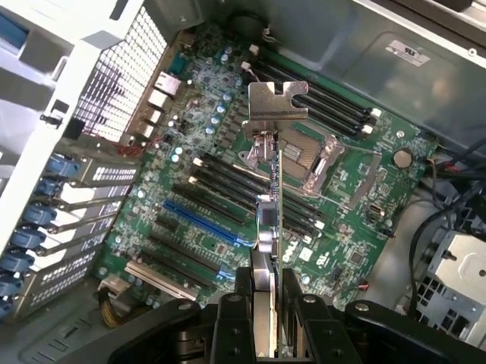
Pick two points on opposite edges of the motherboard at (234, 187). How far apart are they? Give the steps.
Physical size ≈ 28.8 cm
Edge pixels: (147, 145), (377, 256)
Size in pixels = √((377 − 147)² + (256 − 145)²) = 255 px
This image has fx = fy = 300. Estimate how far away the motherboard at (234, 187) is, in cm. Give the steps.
Depth = focal length × physical size ÷ size in pixels = 300 × 28.8 ÷ 255 = 33.9 cm
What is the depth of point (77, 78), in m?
0.187
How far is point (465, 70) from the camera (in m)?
0.204
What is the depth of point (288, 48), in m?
0.319
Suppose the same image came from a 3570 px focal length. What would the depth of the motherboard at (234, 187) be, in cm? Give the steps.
Depth = focal length × physical size ÷ size in pixels = 3570 × 28.8 ÷ 255 = 403.2 cm
